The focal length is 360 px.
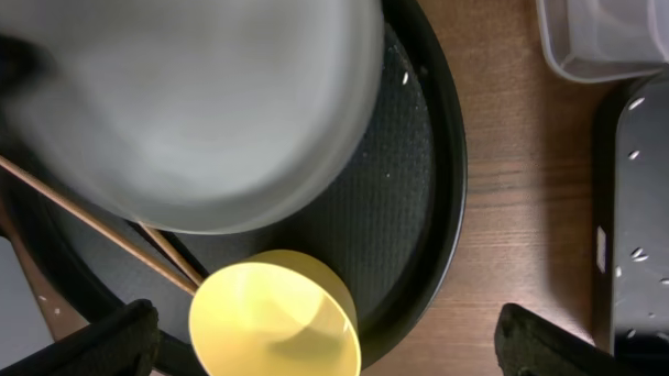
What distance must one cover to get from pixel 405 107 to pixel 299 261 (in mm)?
120

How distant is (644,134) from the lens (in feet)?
0.641

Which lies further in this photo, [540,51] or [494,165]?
[494,165]

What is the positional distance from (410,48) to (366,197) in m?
0.094

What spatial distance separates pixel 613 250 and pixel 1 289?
0.473 meters

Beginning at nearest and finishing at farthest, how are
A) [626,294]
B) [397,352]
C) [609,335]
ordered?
[609,335] < [626,294] < [397,352]

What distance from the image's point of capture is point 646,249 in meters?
0.211

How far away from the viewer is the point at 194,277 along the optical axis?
0.287 meters

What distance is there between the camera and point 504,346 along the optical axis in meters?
0.091

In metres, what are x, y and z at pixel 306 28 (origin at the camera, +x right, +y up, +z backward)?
(-0.016, 0.091, -0.201)

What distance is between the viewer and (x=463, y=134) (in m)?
0.197

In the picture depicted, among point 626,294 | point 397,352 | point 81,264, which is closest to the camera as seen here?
point 626,294

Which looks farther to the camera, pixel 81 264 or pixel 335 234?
pixel 81 264

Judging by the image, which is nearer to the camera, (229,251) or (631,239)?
(631,239)

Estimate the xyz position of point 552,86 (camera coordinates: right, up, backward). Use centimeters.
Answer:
(12.2, 5.7, -20.1)

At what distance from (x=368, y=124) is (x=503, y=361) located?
0.159 meters

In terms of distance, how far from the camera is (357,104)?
0.707 ft

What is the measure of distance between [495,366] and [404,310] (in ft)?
0.271

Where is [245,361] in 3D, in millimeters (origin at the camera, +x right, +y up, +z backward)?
(-64, -125, -255)

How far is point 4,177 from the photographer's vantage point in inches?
11.16

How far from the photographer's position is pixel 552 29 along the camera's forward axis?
18.7cm

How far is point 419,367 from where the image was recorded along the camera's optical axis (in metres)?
0.270

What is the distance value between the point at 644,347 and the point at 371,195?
0.195m
